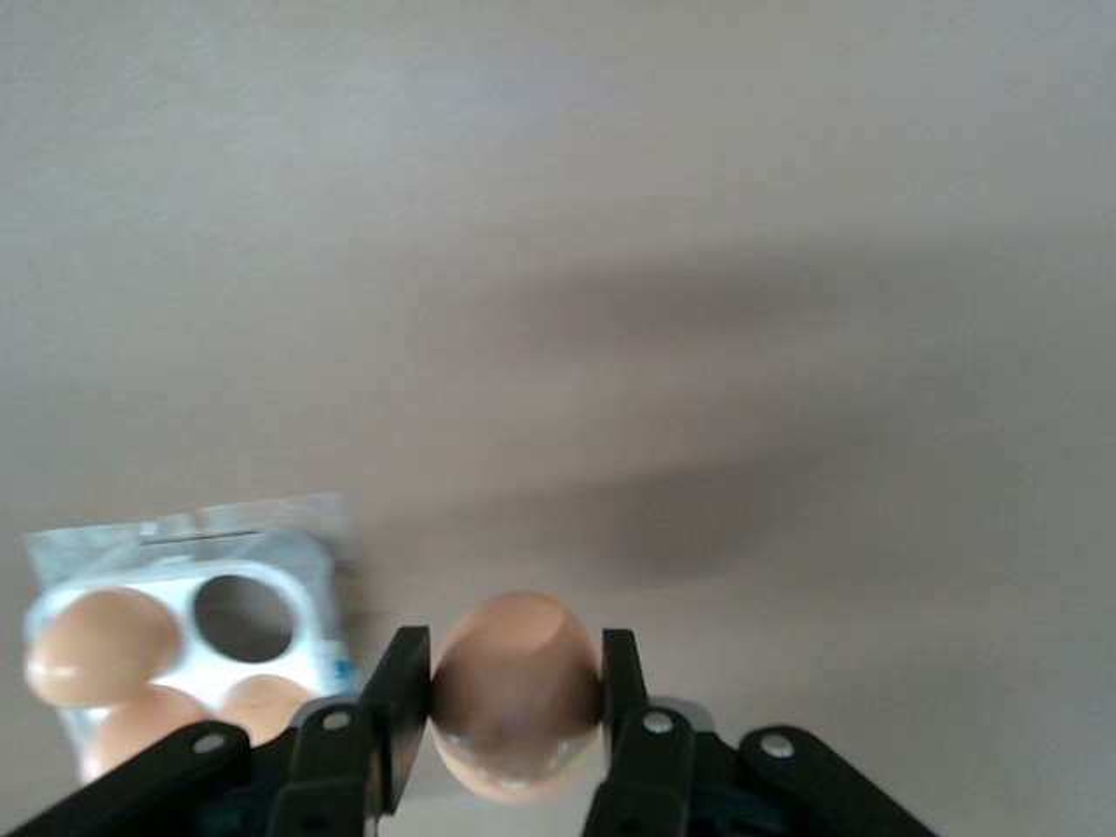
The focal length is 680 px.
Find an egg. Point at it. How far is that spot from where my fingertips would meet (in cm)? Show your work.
Where the fingertips would meet: pixel (518, 666), depth: about 16.4 cm
Egg: pixel (517, 672), depth: about 14.7 cm
Forward = object depth - fingertip depth = 14.7 - 16.4 = -1.7 cm
Right of the fingertips: about 0.1 cm
Down from the fingertips: about -0.5 cm
Straight-line distance = sqrt(forward^2 + right^2 + down^2) = sqrt((-1.7)^2 + 0.1^2 + (-0.5)^2) = 1.8 cm
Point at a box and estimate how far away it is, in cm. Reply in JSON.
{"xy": [326, 602], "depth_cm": 26.7}
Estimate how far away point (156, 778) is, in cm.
10.0
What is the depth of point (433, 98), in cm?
22.5
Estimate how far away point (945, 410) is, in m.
0.261
